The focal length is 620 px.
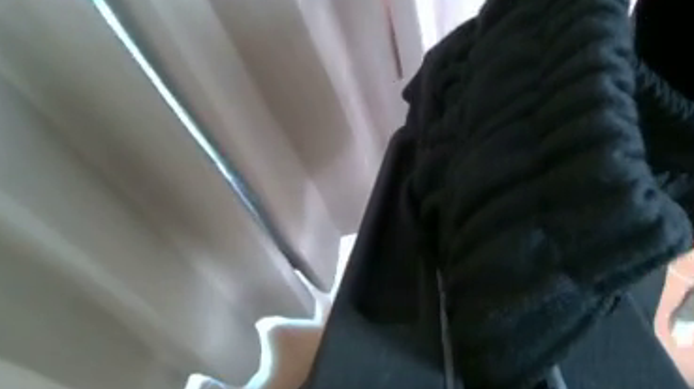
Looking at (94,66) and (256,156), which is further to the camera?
(256,156)

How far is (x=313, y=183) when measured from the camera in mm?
1221

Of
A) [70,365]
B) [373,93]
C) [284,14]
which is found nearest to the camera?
[284,14]

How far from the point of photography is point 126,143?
82.4 cm

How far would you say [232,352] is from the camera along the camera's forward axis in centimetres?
125.6

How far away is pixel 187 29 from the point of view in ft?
2.451

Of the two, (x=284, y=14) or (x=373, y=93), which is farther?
(x=373, y=93)

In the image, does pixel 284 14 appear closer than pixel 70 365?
Yes

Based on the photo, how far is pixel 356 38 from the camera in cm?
105.9

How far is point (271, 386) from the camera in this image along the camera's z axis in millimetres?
1372

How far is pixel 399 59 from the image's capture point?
1105mm

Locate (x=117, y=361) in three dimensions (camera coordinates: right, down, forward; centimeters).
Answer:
(-38.6, 28.3, 110.9)

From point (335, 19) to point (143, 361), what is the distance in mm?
707

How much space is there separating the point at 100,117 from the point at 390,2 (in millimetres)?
471

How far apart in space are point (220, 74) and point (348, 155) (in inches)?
15.14

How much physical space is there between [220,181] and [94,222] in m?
0.179

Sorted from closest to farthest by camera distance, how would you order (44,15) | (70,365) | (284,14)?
(44,15), (284,14), (70,365)

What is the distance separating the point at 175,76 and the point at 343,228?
72.2 cm

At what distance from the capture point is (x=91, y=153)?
2.719ft

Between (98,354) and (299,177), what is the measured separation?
437mm

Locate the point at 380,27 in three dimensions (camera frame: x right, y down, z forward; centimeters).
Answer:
(5.8, -28.4, 103.3)

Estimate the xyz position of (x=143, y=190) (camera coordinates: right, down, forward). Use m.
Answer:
(-0.288, -0.007, 0.920)

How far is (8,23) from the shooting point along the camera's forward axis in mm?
638
